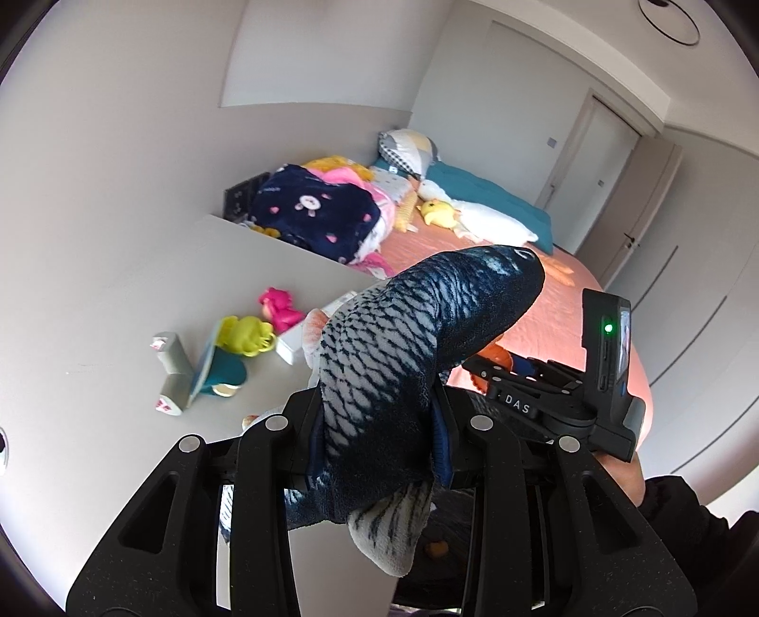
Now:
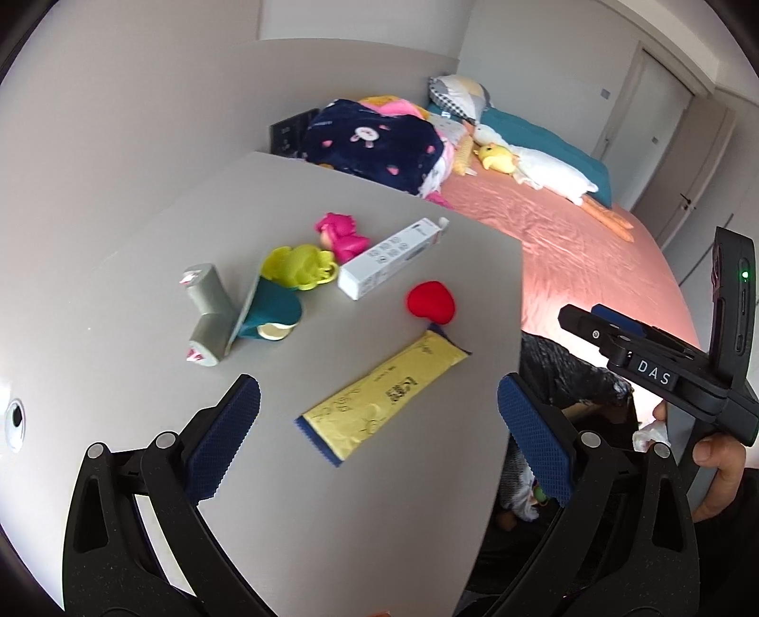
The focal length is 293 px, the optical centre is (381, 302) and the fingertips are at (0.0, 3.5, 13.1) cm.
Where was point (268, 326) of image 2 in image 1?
[221, 386]
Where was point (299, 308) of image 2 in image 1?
[244, 372]
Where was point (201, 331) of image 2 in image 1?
[168, 388]
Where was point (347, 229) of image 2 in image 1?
[284, 303]
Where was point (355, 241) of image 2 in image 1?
[290, 315]
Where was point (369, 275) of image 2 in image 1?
[301, 344]
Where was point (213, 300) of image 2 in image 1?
[177, 363]
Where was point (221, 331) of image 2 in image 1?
[184, 388]
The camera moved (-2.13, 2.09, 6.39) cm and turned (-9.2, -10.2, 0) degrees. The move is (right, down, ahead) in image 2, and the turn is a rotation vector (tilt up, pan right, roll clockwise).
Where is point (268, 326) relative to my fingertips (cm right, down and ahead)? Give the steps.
Match in image 1: (221, 386)
Lens distortion: too large to triangulate
Estimated depth ≈ 22.6 cm
Right of the camera ≈ -9.2 cm
Down from the camera ≈ 2.0 cm
From the fingertips = (right, down, depth) − fingertips = (-9.2, 2.0, 22.6) − (0.0, 3.5, 13.1) = (-9.2, -1.5, 9.5) cm
Is that point where the fingertips would close? no
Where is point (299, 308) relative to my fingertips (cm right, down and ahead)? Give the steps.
Match in image 1: (244, 372)
Lens distortion: too large to triangulate
Estimated depth ≈ 22.9 cm
Right of the camera ≈ -6.6 cm
Down from the camera ≈ 0.5 cm
From the fingertips = (right, down, depth) − fingertips = (-6.6, 0.5, 22.9) − (0.0, 3.5, 13.1) = (-6.6, -3.0, 9.8) cm
Is that point where the fingertips would close? no
